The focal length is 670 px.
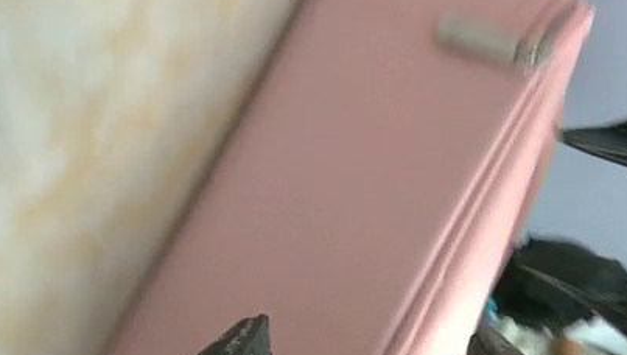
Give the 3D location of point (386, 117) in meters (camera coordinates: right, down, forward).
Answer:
(0.025, -0.020, 0.227)

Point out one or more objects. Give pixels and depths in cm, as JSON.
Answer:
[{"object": "kit", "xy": [377, 192], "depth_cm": 21.9}]

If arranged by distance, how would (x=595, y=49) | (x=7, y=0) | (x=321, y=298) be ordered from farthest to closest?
(x=595, y=49), (x=321, y=298), (x=7, y=0)

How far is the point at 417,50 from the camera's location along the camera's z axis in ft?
0.760

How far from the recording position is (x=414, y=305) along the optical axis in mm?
204

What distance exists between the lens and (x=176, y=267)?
0.762ft

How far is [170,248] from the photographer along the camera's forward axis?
24.1 cm

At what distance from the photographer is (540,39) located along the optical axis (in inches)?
8.55

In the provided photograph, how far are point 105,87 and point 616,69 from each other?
30.53 inches

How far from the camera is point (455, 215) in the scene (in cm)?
20.9

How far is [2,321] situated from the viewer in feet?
0.610

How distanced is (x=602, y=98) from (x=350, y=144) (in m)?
0.725

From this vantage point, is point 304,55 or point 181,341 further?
point 304,55

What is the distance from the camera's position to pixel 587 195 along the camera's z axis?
0.931 metres

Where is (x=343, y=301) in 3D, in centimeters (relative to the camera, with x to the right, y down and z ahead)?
(0.9, 3.9, 20.9)

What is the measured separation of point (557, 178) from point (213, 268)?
812 mm

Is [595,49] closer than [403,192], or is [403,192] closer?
[403,192]

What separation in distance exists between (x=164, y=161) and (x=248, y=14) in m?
0.056
